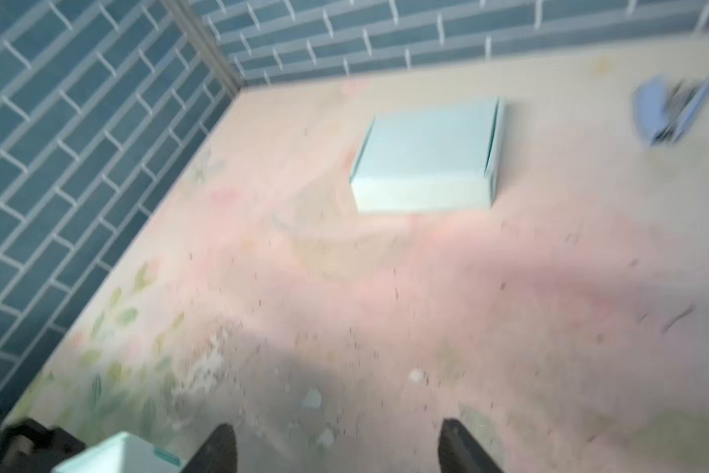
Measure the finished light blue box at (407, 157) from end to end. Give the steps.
Physical size ~ 15.5 cm
Endpoints: (355, 160), (499, 152)
Size in pixels = sqrt((499 - 355)**2 + (160 - 152)**2) = 144 px
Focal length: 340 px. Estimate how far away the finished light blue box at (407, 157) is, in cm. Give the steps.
Distance from the camera = focal length * physical size / size in pixels = 340 * 15.5 / 144 = 36.6 cm
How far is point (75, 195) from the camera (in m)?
0.612
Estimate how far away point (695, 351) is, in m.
0.229
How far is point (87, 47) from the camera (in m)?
0.595
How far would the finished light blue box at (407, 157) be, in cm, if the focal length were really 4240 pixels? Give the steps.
Distance from the camera = focal length * physical size / size in pixels = 4240 * 15.5 / 144 = 456.4 cm
